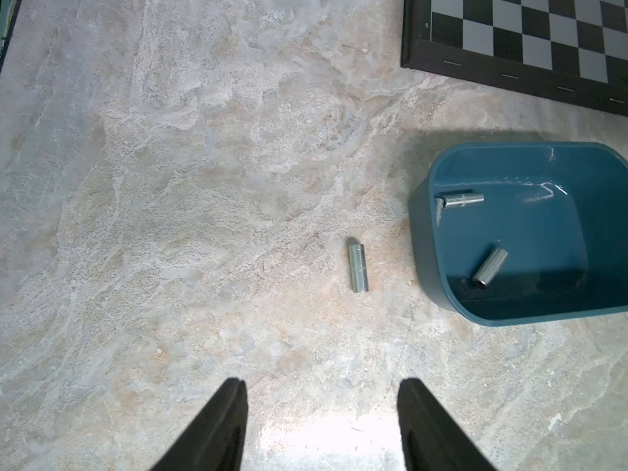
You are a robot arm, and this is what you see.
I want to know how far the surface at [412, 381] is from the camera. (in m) Roughly 0.087 meters.
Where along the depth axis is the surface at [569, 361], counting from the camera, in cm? Maybe 29.6 centimeters.
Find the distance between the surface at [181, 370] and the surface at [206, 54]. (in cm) Approximately 32.4 centimeters.
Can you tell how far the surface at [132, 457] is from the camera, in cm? The depth is 24.2 centimeters.
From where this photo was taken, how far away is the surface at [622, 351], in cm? Close to 30.4 centimeters.
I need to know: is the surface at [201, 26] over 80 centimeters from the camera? nope
